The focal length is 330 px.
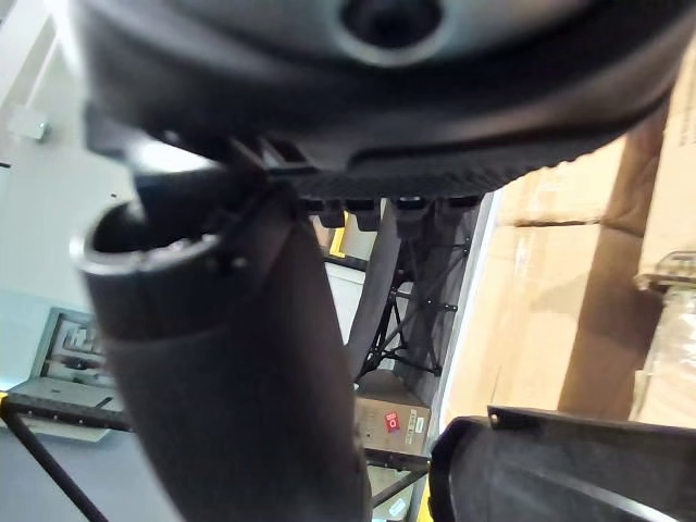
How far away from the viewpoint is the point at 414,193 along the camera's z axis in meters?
0.08

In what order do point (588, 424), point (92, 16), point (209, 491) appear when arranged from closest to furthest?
point (92, 16) < point (209, 491) < point (588, 424)

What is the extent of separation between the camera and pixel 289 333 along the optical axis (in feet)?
0.21

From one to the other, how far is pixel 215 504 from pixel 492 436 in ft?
0.38

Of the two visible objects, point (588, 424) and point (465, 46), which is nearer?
point (465, 46)

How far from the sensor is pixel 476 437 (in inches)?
5.83

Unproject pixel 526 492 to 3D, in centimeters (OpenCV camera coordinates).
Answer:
(6.2, 8.1, 11.8)

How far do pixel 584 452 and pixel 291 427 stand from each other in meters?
0.09

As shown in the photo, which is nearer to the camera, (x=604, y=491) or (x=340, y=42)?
(x=340, y=42)

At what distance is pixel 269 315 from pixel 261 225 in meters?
0.02

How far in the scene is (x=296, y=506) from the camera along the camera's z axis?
6.8 centimetres

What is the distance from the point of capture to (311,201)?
8.3 cm

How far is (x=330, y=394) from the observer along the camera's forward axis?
7.2cm

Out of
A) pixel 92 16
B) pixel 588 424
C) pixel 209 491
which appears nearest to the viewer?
pixel 92 16

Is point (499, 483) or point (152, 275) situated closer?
point (152, 275)

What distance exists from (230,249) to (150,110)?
2.7 cm

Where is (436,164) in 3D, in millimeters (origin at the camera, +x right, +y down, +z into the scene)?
(16, -19, 63)

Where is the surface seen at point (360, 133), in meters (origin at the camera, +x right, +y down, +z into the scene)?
(0.001, -0.023, 0.057)

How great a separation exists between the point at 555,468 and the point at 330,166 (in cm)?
11.9

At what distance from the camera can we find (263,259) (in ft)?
0.20

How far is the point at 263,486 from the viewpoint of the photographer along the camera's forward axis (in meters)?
0.07

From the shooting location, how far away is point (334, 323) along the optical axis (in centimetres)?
7.9

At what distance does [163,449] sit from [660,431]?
0.12 meters
